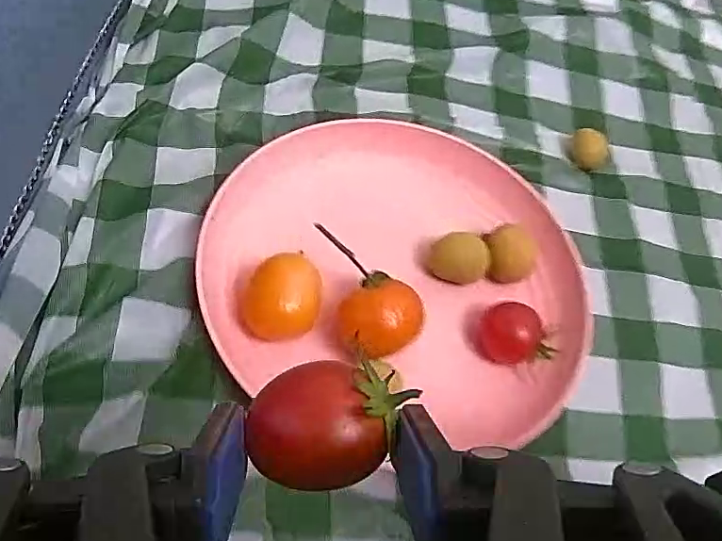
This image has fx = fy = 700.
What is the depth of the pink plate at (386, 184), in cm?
35.5
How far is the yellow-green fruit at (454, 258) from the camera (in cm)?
37.3
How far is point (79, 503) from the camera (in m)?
0.092
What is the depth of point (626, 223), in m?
0.421
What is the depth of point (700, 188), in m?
0.451
